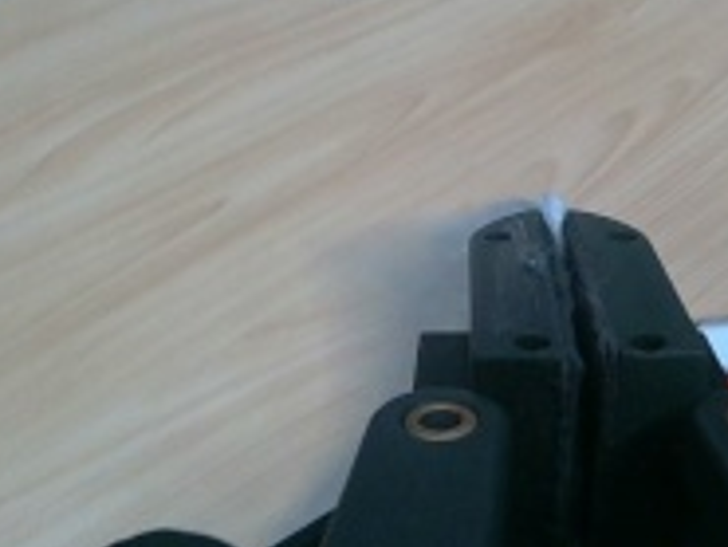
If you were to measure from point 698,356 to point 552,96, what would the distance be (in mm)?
313

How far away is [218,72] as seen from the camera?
1.255 feet

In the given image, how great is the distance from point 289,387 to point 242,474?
32 millimetres

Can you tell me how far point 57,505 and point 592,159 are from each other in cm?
23.3

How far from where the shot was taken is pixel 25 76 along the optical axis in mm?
383

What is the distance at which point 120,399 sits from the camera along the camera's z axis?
0.951 feet

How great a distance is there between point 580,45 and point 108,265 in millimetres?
229

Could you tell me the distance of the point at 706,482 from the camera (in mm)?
66

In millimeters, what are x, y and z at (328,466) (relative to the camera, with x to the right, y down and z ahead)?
(-10, 60, 273)

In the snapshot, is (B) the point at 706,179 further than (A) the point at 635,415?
Yes

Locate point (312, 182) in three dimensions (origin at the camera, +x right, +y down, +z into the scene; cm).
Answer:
(-1.9, -3.6, 34.3)

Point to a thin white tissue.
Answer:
(552, 210)

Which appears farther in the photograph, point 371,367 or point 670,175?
point 670,175

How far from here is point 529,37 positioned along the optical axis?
1.294ft

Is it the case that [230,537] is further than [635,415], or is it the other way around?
[230,537]

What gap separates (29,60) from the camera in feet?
1.277

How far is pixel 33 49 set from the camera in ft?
1.292

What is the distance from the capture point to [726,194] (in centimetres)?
33.4
